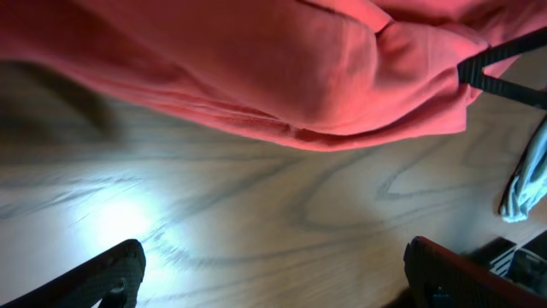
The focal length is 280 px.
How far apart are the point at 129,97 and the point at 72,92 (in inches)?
0.83

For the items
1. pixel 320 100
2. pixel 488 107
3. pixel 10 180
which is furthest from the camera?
pixel 488 107

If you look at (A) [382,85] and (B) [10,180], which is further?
(A) [382,85]

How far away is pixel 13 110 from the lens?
0.344 feet

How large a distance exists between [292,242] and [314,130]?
8.7 cm

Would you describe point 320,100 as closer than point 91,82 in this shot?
No

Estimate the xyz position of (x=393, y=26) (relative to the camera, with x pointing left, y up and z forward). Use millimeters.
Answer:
(-77, 83, 180)

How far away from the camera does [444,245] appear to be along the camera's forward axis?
13.96 inches

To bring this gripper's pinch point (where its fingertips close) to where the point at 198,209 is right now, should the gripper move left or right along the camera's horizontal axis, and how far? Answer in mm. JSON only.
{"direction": "left", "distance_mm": 43}

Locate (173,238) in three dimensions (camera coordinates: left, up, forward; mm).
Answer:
(57, -47, 155)

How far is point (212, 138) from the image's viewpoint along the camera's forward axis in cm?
15.0

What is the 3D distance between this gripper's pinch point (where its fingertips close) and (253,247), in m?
0.10

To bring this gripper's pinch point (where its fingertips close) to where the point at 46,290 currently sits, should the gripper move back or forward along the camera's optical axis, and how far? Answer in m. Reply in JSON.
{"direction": "back", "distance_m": 0.035}

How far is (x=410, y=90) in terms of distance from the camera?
0.19 metres

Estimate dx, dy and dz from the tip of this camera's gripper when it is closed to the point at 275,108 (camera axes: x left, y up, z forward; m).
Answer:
(-0.001, 0.059, 0.059)

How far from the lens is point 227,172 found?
0.16 m

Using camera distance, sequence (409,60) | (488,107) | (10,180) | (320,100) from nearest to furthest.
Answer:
(10,180), (320,100), (409,60), (488,107)

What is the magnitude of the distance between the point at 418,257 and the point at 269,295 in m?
0.15

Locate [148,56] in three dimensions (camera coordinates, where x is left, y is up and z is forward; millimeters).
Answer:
(57, 44, 123)

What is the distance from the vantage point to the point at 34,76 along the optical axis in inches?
4.14

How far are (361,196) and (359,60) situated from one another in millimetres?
116

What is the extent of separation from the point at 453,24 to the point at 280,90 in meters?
0.16

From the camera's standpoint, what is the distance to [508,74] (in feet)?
1.00

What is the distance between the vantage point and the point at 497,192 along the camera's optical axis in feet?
1.31

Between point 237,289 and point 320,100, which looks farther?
point 237,289

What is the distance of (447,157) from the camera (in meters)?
0.29

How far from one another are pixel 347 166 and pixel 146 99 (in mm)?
147
